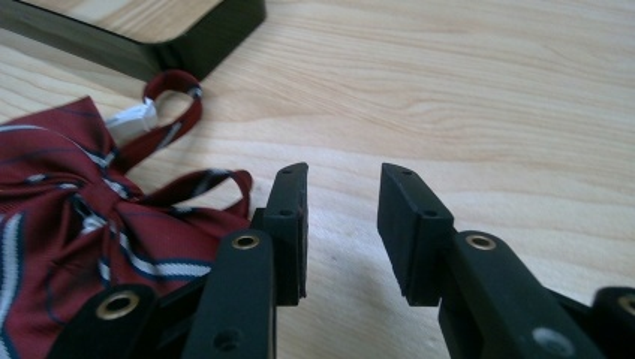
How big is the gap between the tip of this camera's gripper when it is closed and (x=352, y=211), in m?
0.029

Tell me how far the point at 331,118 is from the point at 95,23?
0.174m

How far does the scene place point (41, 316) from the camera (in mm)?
93

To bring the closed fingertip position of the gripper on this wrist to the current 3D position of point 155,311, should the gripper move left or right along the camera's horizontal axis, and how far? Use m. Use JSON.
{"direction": "left", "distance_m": 0.037}

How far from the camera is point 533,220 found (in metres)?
0.134

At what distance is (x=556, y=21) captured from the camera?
8.07 inches

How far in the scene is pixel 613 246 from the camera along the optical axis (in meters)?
0.127

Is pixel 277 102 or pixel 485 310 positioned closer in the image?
pixel 485 310

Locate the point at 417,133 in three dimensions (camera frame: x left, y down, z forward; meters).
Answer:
(-0.049, -0.022, 0.161)

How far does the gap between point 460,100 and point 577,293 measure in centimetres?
10.1

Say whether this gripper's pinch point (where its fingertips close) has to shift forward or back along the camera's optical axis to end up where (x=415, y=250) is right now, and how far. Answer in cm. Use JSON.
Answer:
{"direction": "back", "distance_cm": 3.7}

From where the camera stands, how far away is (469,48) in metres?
0.194

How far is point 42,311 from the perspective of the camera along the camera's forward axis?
3.70 inches

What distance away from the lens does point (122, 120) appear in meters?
0.154

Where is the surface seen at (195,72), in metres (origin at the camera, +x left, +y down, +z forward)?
(0.067, -0.059, 0.180)

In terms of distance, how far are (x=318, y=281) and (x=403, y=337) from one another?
36 millimetres

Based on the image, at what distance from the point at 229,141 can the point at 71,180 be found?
0.067 meters

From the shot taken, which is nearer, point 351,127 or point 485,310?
point 485,310

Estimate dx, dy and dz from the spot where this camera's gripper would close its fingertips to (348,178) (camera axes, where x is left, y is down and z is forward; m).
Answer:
(-0.005, -0.007, 0.036)

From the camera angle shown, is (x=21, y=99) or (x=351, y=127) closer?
(x=351, y=127)

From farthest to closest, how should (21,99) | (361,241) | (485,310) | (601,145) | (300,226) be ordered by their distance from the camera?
(21,99), (601,145), (361,241), (300,226), (485,310)

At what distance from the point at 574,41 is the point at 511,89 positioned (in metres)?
0.063

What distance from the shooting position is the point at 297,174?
0.316 ft

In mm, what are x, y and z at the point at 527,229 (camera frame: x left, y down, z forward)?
(-86, 21, 132)

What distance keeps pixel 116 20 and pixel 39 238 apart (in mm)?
168

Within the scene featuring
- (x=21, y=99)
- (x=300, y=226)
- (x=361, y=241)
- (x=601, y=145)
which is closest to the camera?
(x=300, y=226)

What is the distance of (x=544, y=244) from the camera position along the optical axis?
12.9cm
